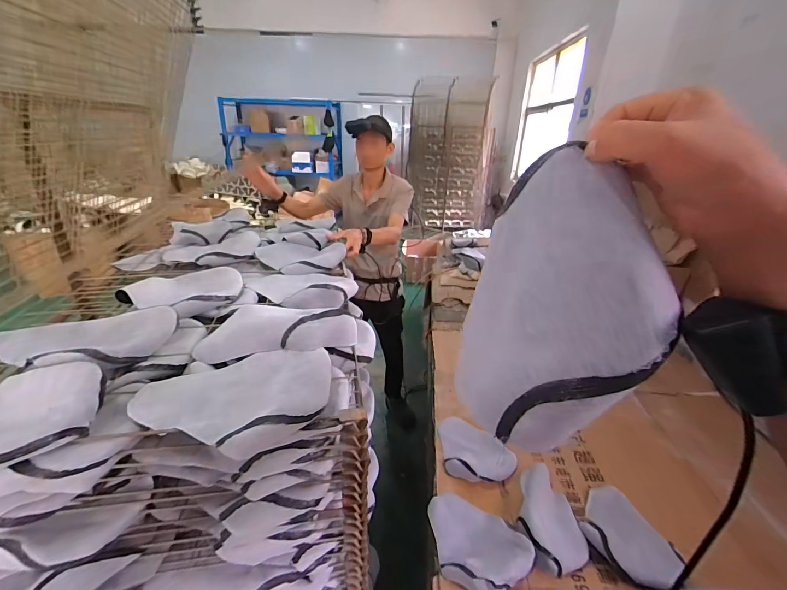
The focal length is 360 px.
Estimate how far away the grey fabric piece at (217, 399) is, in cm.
53.1
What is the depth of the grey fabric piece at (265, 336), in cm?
64.2
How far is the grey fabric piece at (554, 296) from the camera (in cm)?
26.3
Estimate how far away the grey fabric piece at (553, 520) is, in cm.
93.2
